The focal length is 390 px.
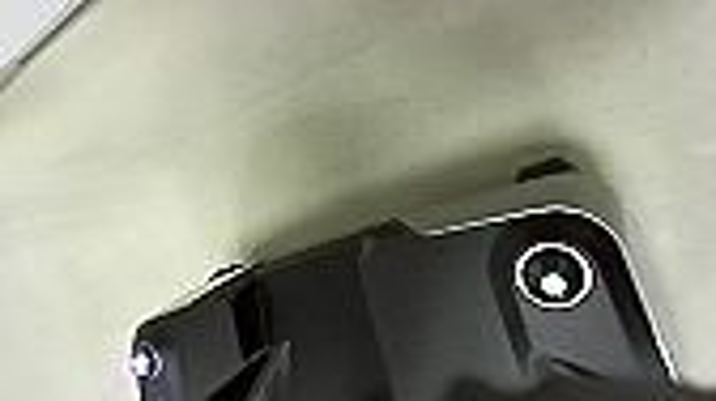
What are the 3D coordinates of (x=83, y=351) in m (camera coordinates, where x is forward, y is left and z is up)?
(1.131, 0.806, -0.449)

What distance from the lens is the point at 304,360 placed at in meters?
0.474

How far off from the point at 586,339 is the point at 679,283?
308 millimetres

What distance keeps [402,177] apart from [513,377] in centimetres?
38.1

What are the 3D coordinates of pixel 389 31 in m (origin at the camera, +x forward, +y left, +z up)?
(0.640, -0.055, 0.279)

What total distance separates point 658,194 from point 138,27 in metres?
1.059

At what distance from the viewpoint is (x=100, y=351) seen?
1.095m

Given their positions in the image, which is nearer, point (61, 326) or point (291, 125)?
point (291, 125)

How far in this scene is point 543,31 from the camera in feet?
1.793

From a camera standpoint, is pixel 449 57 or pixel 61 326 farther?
pixel 61 326

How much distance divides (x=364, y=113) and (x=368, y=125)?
0.024 m

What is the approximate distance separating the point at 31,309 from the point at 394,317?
1.398 metres

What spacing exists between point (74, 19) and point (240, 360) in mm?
1033

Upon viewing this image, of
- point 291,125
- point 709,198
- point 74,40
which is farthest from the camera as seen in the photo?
point 74,40

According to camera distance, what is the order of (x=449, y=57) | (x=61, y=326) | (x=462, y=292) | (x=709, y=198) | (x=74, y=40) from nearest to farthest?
(x=462, y=292) → (x=709, y=198) → (x=449, y=57) → (x=74, y=40) → (x=61, y=326)

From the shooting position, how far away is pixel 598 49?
52.0 cm

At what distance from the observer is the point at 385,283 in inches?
15.03

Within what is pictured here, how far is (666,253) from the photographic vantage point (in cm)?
50.3

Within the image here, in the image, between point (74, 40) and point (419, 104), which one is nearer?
point (419, 104)

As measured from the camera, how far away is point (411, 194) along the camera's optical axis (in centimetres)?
64.9

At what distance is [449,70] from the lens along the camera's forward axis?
606 mm

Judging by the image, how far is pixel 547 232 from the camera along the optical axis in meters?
0.308

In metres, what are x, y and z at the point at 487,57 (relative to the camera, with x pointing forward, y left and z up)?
(0.580, -0.197, 0.215)
